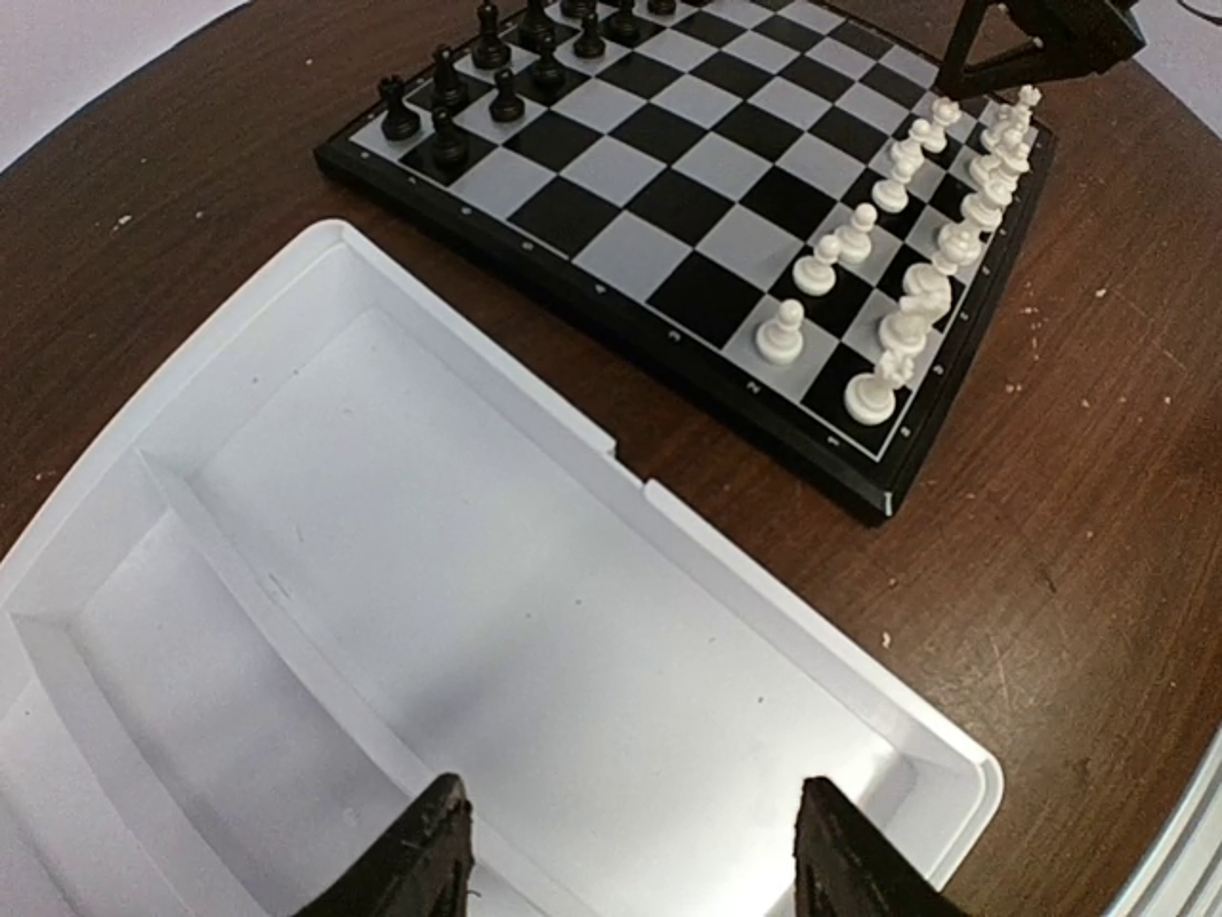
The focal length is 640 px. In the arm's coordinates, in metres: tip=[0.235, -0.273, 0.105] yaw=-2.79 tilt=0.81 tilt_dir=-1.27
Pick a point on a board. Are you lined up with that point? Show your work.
Board: pixel (655, 195)
Where the gripper would land if it went straight down: (617, 772)
Offset right in the image ≈ 0.013 m
Offset up in the image ≈ 0.203 m
Image right, in the arm's axes = (cos(yaw), sin(yaw)) = (cos(-2.79), sin(-2.79)) = (-0.939, -0.344)
Image up, in the arm's axes = (-sin(yaw), cos(yaw)) = (0.344, -0.939)
Move = offset right * image right + offset up * image up = 0.013 * (-0.939, -0.344) + 0.203 * (0.344, -0.939) = (0.058, -0.195) m
New position = tip + move = (0.235, -0.273) + (0.058, -0.195) = (0.293, -0.468) m
Distance to move = sqrt(0.058^2 + (-0.195)^2) = 0.203 m
Lined up (within 0.02 m)? 0.203 >= 0.02, so no
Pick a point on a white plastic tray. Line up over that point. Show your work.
White plastic tray: pixel (346, 568)
Where the gripper would land if it went straight down: (617, 772)
Offset right in the image ≈ -0.088 m
Offset up in the image ≈ 0.059 m
Image right, in the arm's axes = (cos(yaw), sin(yaw)) = (cos(-2.79), sin(-2.79)) = (-0.939, -0.344)
Image up, in the arm's axes = (-sin(yaw), cos(yaw)) = (0.344, -0.939)
Move = offset right * image right + offset up * image up = -0.088 * (-0.939, -0.344) + 0.059 * (0.344, -0.939) = (0.103, -0.025) m
New position = tip + move = (0.235, -0.273) + (0.103, -0.025) = (0.338, -0.298) m
Distance to move = sqrt(0.103^2 + (-0.025)^2) = 0.106 m
Lined up before moving (within 0.02 m)? 0.106 >= 0.02, so no
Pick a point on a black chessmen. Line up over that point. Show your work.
Black chessmen: pixel (401, 123)
Where the gripper would land if it went straight down: (617, 772)
Offset right in the image ≈ -0.097 m
Offset up in the image ≈ 0.246 m
Image right, in the arm's axes = (cos(yaw), sin(yaw)) = (cos(-2.79), sin(-2.79)) = (-0.939, -0.344)
Image up, in the arm's axes = (-sin(yaw), cos(yaw)) = (0.344, -0.939)
Move = offset right * image right + offset up * image up = -0.097 * (-0.939, -0.344) + 0.246 * (0.344, -0.939) = (0.176, -0.198) m
New position = tip + move = (0.235, -0.273) + (0.176, -0.198) = (0.411, -0.471) m
Distance to move = sqrt(0.176^2 + (-0.198)^2) = 0.265 m
Lined up before moving (within 0.02 m)? 0.265 >= 0.02, so no
